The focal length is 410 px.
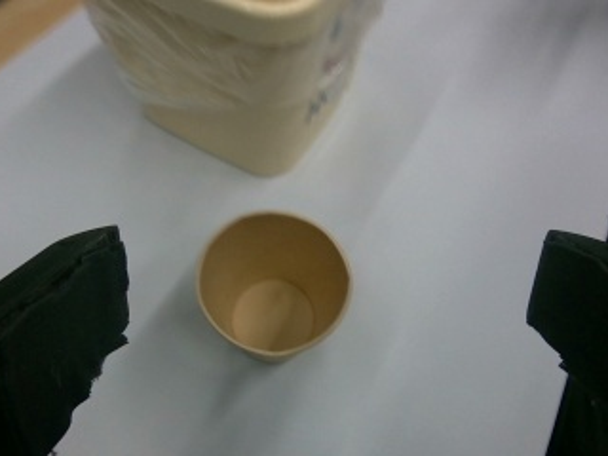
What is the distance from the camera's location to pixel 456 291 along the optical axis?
0.950 feet

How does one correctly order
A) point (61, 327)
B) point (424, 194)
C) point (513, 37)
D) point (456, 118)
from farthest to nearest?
point (513, 37)
point (456, 118)
point (424, 194)
point (61, 327)

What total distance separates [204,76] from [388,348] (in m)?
0.202

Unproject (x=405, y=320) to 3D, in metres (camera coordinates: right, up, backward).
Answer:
(0.067, -0.061, -0.277)

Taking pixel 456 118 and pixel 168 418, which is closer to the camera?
pixel 168 418

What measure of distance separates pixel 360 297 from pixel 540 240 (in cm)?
14.7

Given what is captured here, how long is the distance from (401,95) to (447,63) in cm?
6.6

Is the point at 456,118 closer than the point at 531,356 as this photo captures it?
No

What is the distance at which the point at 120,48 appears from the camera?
254 mm

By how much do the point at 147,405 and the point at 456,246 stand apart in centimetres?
23.4

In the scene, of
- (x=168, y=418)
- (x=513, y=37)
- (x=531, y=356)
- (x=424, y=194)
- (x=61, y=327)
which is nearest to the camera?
(x=61, y=327)

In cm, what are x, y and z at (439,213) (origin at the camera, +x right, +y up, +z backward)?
(10.3, 1.1, -31.7)

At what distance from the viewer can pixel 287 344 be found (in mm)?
262

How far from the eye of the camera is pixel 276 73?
0.220 metres

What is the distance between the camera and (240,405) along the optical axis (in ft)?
0.805

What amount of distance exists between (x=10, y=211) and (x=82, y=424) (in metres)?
0.163

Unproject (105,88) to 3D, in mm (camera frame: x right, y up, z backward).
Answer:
(-173, 122, -351)

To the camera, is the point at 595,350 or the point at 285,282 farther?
the point at 285,282

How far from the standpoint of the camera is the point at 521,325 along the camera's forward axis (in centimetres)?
28.2

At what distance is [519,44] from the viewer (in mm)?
413

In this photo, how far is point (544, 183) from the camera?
0.338 metres

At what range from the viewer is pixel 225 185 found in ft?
1.032

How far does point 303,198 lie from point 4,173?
230mm
